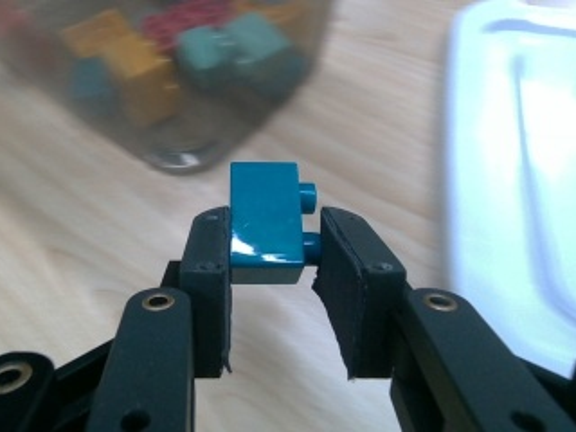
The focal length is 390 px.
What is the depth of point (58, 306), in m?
0.161
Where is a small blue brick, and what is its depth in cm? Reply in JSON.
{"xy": [272, 200], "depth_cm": 9.9}
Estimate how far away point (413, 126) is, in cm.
20.3
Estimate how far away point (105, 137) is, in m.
0.208
